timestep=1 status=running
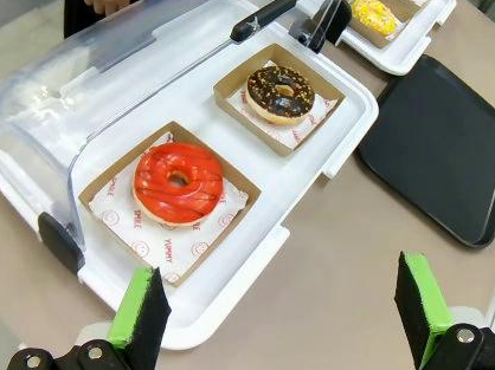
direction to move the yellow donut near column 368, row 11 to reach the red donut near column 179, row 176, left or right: left
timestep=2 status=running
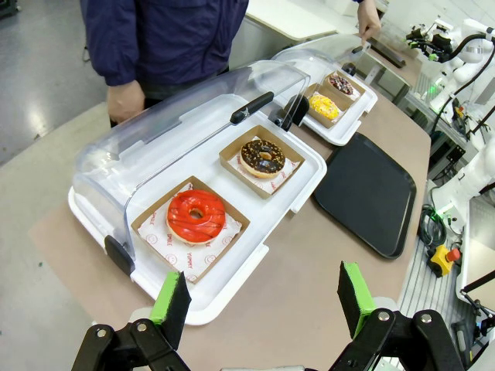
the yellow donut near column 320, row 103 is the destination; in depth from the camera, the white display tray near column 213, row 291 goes farther
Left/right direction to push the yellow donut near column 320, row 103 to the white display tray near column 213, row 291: left.
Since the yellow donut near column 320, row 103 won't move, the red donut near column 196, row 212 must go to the right in the image to meet it.
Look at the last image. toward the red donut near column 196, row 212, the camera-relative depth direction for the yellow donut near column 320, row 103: closer
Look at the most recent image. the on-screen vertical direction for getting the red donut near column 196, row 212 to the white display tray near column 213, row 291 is down
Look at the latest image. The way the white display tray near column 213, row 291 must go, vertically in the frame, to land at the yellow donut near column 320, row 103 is up.
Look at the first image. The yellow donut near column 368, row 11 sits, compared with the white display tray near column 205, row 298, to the right in the photo.
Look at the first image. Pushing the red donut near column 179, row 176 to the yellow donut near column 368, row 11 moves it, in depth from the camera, farther
